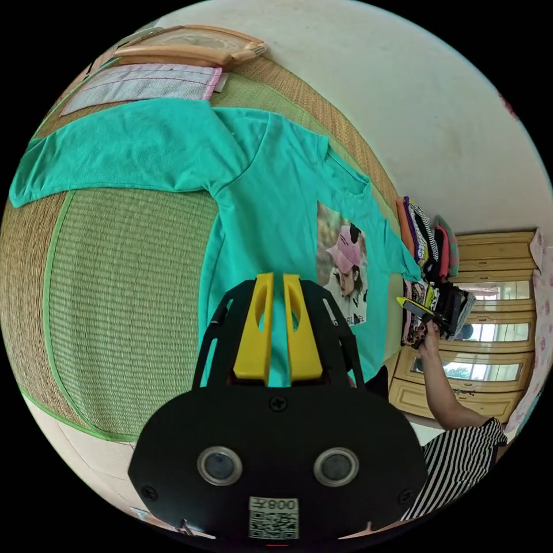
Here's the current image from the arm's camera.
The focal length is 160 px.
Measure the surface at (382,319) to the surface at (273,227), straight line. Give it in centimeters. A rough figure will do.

62

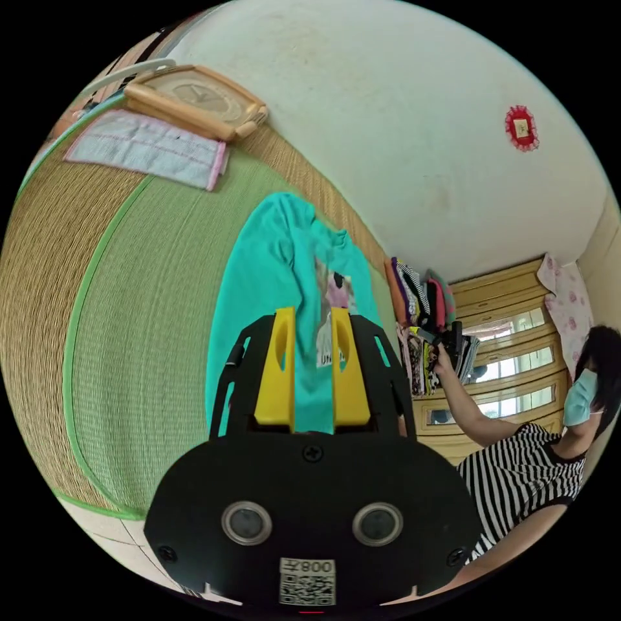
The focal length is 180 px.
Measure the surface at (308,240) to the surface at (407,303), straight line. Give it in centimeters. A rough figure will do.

93

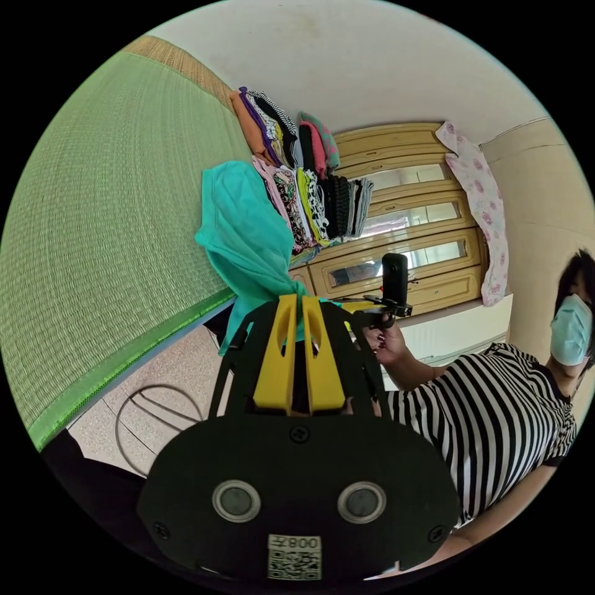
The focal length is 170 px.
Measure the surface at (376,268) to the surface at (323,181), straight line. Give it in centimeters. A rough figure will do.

105

